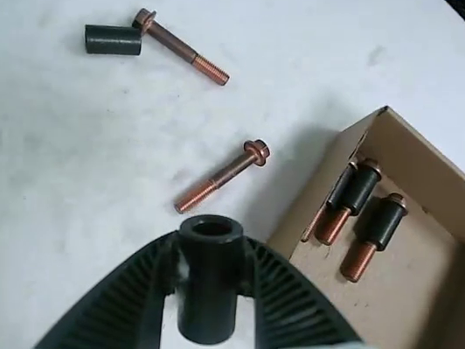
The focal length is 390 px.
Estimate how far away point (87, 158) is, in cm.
24.1
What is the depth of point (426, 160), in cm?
27.3
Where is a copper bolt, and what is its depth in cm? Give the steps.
Pixel: (143, 21)
Endpoints: (137, 13), (221, 85)
Size in pixels = √((221 − 137)² + (85 − 13)²) = 111 px
Real size ≈ 7.2 cm
Distance from the camera = focal length × real size ÷ size in pixels = 390 × 7.2 ÷ 111 = 25.3 cm
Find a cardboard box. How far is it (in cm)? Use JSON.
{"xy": [423, 303], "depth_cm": 28.8}
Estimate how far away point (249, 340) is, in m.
0.244
